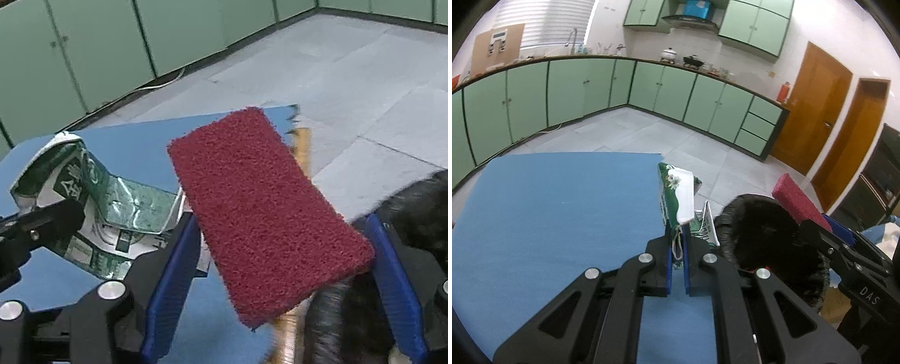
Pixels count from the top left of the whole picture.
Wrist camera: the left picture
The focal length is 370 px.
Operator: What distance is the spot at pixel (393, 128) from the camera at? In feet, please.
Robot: Approximately 4.1 feet.
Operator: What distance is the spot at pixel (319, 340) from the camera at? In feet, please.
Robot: Approximately 0.8 feet.
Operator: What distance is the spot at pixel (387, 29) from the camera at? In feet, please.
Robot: Approximately 6.5 feet.
